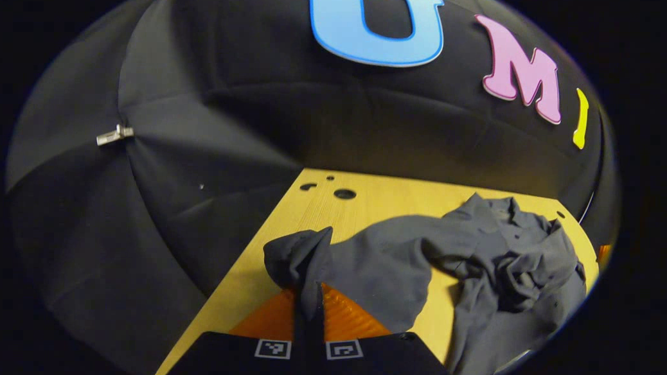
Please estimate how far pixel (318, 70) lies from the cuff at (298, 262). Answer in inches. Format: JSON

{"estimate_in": 16}

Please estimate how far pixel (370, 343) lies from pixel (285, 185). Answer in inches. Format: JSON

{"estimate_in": 21}

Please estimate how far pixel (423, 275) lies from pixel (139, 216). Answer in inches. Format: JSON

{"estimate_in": 22}

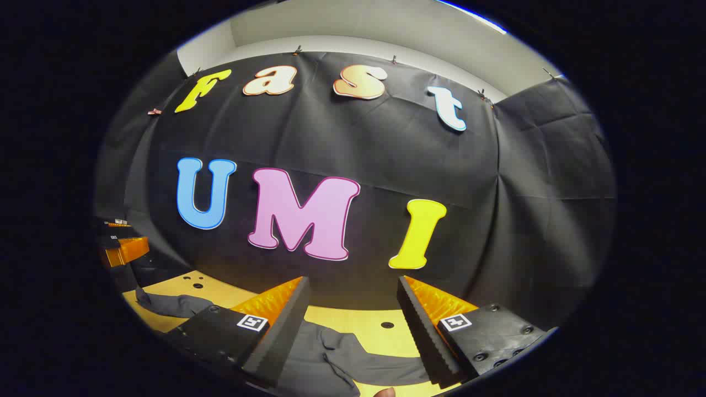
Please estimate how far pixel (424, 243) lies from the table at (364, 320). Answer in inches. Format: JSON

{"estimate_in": 17}

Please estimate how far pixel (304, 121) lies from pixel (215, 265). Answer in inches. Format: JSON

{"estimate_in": 29}

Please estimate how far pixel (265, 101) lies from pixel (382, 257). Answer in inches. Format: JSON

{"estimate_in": 30}

